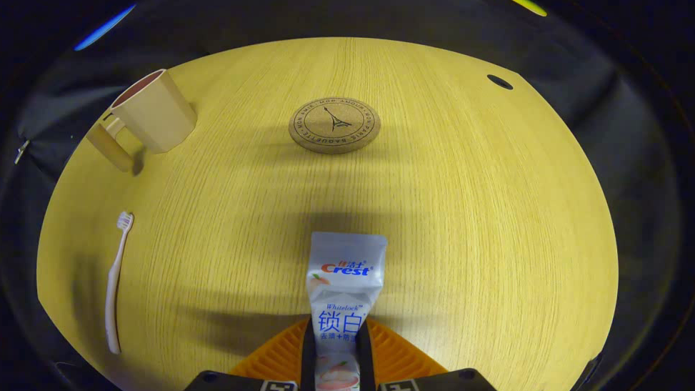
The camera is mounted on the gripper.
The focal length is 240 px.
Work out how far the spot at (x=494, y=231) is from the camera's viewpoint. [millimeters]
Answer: about 175 millimeters
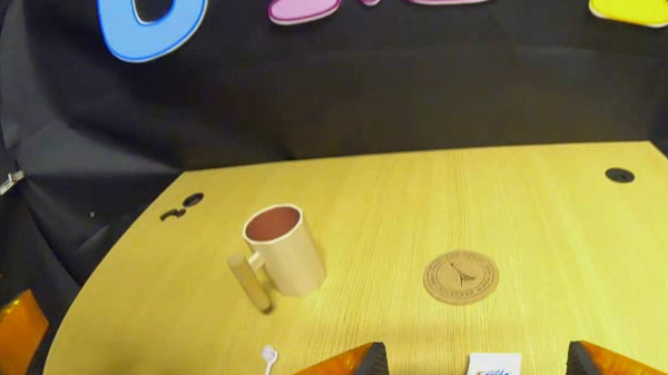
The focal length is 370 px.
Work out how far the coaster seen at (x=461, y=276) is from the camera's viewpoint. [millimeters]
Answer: about 395 millimeters
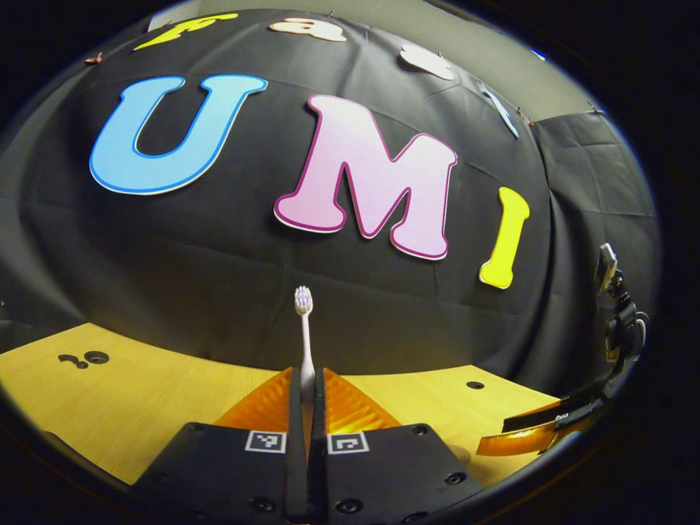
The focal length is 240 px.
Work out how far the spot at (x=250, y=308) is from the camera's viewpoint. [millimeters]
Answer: about 368 millimeters
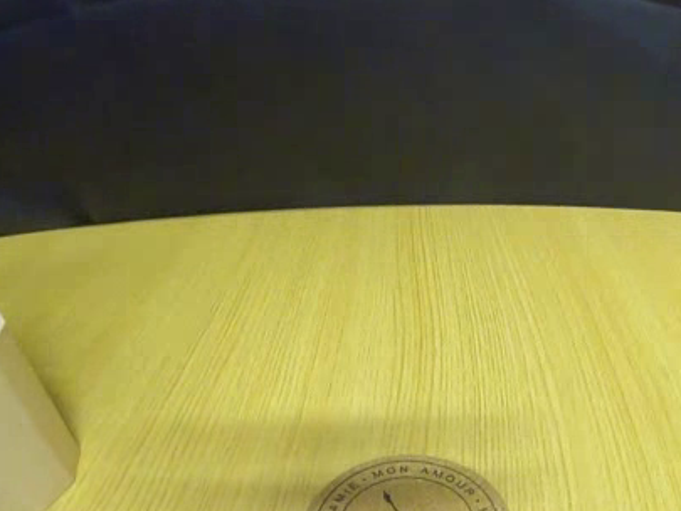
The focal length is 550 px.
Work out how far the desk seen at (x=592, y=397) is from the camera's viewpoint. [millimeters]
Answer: about 266 millimeters
